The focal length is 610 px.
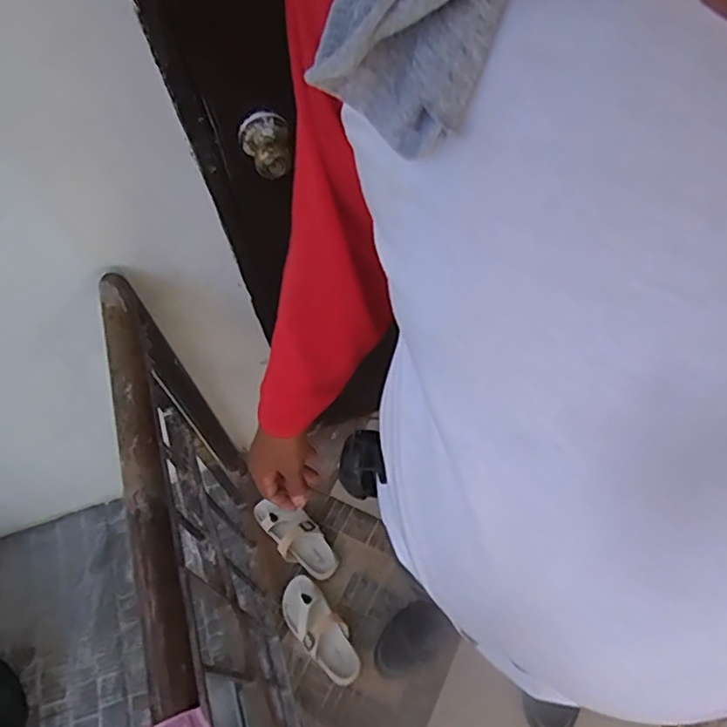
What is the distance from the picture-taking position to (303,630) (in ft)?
4.416

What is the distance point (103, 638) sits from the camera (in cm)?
135.3

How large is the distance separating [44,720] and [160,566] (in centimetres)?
86.8

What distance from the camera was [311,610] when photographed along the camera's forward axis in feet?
4.497

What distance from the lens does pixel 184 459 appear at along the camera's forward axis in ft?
3.284

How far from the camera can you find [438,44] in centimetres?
18.9

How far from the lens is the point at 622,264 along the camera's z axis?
0.193 metres

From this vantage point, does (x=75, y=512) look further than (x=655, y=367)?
Yes

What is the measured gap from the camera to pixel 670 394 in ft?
0.662

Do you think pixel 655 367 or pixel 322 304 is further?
pixel 322 304

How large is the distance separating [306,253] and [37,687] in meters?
1.287

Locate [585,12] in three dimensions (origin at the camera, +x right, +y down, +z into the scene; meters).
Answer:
(0.061, -0.097, 0.169)

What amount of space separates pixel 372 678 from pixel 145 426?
34.14 inches

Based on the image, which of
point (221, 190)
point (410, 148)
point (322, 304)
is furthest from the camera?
point (221, 190)

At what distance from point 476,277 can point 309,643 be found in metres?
1.288

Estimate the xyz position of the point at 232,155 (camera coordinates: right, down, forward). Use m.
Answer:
(-0.181, -0.287, 0.843)

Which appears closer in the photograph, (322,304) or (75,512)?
(322,304)

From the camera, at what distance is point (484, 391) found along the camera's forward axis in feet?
0.840

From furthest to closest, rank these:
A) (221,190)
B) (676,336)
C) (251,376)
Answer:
(251,376), (221,190), (676,336)

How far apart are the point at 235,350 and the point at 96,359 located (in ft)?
0.911

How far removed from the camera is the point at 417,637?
4.537ft

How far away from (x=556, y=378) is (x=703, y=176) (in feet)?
0.283

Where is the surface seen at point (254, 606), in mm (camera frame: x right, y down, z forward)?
(-238, 527, 1328)
